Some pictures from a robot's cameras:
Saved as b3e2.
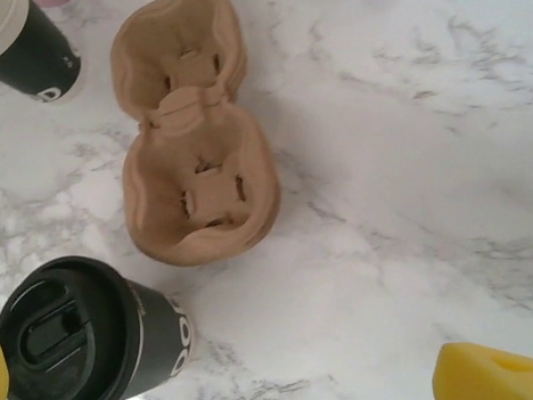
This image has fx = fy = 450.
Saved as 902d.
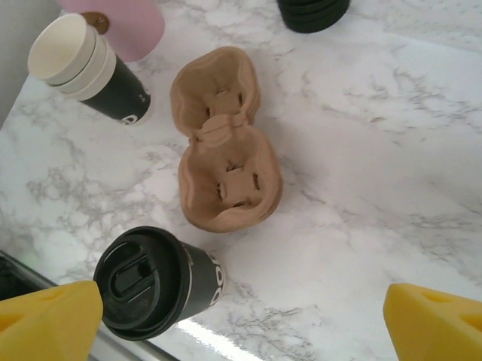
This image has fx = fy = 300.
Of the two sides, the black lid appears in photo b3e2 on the left.
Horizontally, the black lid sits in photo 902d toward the left.
